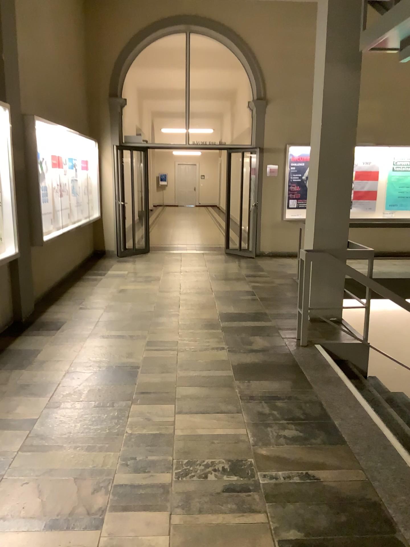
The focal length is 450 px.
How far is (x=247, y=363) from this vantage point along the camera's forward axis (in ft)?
12.7

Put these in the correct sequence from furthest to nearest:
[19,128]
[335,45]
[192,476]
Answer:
[19,128]
[335,45]
[192,476]

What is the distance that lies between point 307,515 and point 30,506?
1.32m

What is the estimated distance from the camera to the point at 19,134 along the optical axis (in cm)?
451

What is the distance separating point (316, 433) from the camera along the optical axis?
111 inches

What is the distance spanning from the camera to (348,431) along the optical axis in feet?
9.32

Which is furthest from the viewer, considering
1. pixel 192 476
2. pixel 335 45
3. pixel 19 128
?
pixel 19 128

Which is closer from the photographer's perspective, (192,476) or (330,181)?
(192,476)

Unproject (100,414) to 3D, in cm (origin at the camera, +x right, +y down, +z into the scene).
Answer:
(-68, 97, 299)

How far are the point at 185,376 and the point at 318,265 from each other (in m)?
1.61

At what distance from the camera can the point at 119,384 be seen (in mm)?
3434

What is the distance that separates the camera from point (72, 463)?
2479 mm

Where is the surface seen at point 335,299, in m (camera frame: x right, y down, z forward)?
(1.29, 0.31, 4.46)

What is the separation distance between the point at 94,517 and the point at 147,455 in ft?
1.69

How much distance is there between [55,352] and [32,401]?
903 mm

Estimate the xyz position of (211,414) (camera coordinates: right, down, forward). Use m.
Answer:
(0.05, 0.98, 3.03)

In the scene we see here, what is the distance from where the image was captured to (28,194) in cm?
469

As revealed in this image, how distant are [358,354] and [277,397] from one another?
56.5 inches

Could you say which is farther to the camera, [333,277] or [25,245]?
[25,245]

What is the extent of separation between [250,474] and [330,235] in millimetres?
2622

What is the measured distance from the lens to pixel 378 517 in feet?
6.97

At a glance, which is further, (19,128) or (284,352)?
(19,128)

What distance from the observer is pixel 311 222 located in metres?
4.37
